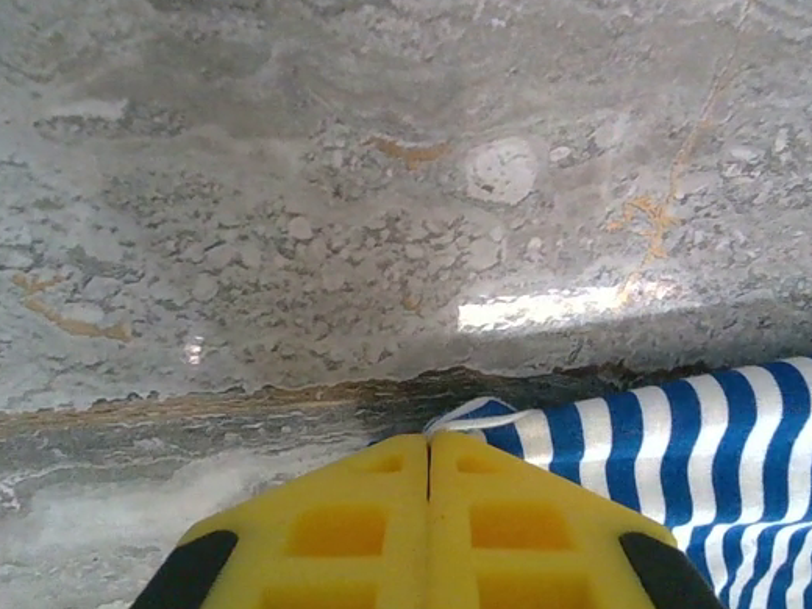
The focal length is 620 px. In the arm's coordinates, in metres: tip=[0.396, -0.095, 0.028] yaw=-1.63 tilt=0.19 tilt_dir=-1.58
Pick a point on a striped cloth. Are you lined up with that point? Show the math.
Striped cloth: at (773, 469)
Spot straight below the gripper: (412, 414)
Offset right in the image ~ 0.062 m
Offset up in the image ~ -0.010 m
Image right, in the arm's axes = (cos(yaw), sin(yaw)) = (cos(-1.63), sin(-1.63)) = (-0.059, -0.998)
Image up, in the arm's axes = (-sin(yaw), cos(yaw)) = (0.998, -0.059)
Move = offset right * image right + offset up * image up = 0.062 * (-0.059, -0.998) + (-0.010) * (0.998, -0.059) = (-0.014, -0.061) m
New position = tip + move = (0.396, -0.095) + (-0.014, -0.061) = (0.382, -0.156) m
Length of the move = sqrt((-0.014)**2 + (-0.061)**2) = 0.063 m
Lined up (within 0.02 m)? 0.063 >= 0.02, so no
